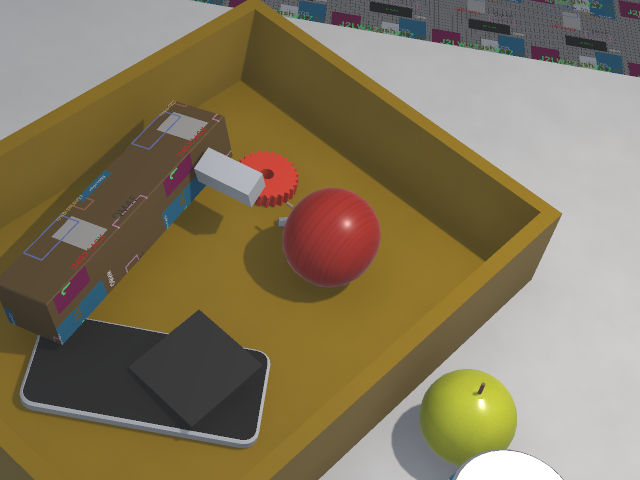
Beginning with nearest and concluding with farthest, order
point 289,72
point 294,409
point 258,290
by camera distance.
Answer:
point 294,409 < point 258,290 < point 289,72

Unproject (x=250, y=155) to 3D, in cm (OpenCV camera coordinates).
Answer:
(-5.3, -6.5, 93.7)

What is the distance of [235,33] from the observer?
3.134 feet

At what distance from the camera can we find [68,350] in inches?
31.48

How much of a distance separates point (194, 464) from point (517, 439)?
0.718ft

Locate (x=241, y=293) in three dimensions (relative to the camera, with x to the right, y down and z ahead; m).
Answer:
(-0.055, 0.038, 0.864)

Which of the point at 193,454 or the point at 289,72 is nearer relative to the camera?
the point at 193,454

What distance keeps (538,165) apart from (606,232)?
8.1cm

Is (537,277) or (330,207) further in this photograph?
(537,277)

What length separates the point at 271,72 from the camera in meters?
0.983

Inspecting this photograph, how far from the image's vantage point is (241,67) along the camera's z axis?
3.266 ft

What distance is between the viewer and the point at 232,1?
2.249 meters

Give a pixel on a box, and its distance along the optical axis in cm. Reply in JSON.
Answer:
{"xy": [111, 224], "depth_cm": 81.2}

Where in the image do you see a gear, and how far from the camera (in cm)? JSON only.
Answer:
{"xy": [274, 176], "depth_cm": 92.7}

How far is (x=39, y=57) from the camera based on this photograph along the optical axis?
3.249 ft

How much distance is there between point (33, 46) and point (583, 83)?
47.3 cm

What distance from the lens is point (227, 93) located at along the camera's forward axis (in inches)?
39.15

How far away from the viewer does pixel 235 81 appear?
39.44 inches

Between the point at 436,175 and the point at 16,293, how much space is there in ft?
1.056
